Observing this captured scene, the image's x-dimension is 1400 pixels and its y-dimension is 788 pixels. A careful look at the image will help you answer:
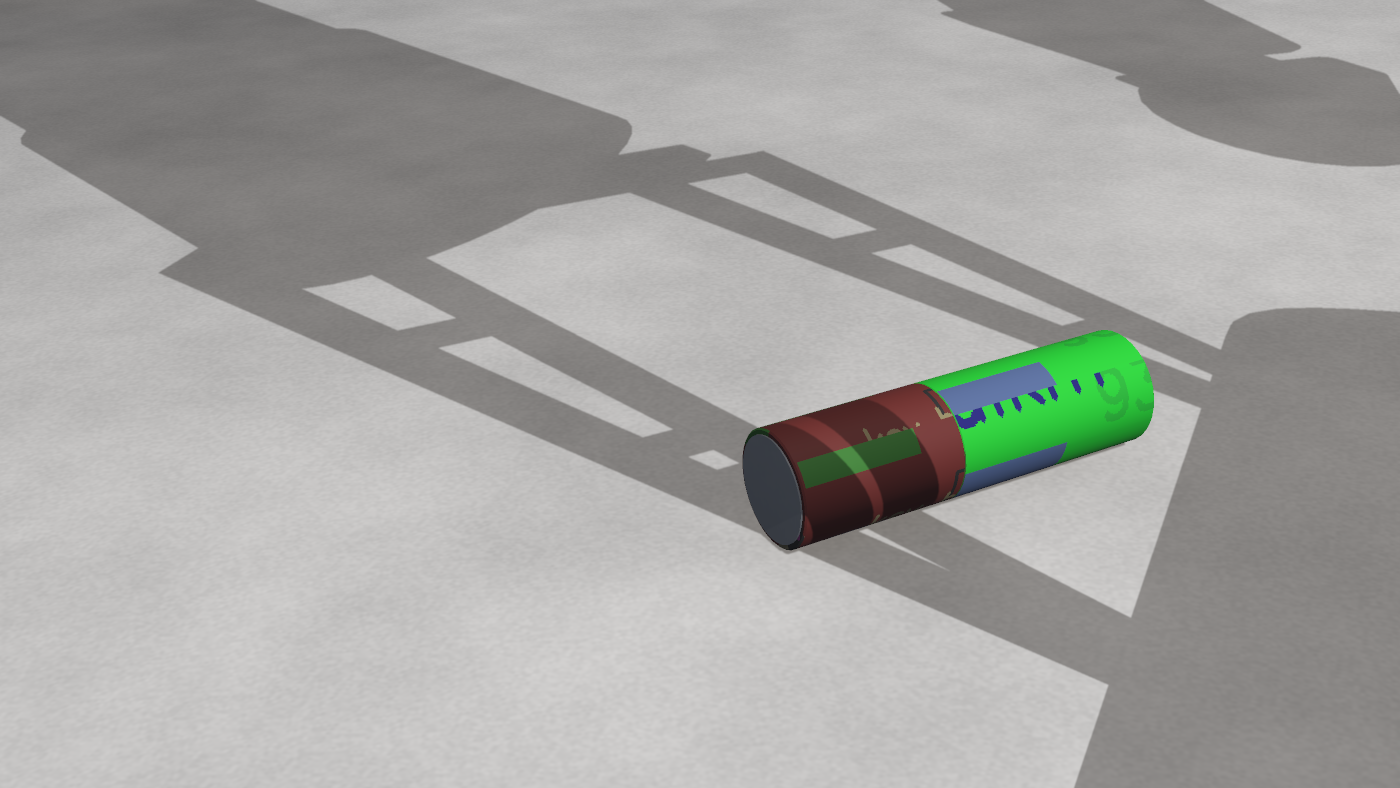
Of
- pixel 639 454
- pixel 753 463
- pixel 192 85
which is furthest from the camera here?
pixel 192 85

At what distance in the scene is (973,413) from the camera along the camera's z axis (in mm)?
186

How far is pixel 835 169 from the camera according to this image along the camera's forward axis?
305 millimetres

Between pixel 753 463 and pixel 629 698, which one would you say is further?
pixel 753 463

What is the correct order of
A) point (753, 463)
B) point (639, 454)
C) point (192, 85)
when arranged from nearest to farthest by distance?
1. point (753, 463)
2. point (639, 454)
3. point (192, 85)

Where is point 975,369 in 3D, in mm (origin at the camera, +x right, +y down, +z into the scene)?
(33, -3, 193)

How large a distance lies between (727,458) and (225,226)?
0.128 m

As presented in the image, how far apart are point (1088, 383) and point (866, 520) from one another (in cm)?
3.3

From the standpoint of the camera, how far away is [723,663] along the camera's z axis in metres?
0.166

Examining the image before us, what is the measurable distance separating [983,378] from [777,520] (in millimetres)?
30

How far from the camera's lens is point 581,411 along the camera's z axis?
218mm

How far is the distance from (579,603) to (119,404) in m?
0.086

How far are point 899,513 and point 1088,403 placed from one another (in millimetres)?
27

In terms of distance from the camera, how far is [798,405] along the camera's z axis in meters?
0.217

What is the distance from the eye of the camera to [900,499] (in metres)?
0.183

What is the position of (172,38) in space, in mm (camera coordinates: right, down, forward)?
(-136, -92, 420)

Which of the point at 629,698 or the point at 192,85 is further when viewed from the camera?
the point at 192,85

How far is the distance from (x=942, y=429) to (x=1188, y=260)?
9.2 cm

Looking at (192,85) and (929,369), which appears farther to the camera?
(192,85)

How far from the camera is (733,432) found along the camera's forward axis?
0.211 m

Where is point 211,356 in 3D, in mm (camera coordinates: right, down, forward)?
(-72, -6, 239)

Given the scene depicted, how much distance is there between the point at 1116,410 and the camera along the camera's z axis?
0.638 feet

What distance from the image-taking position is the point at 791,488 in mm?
178
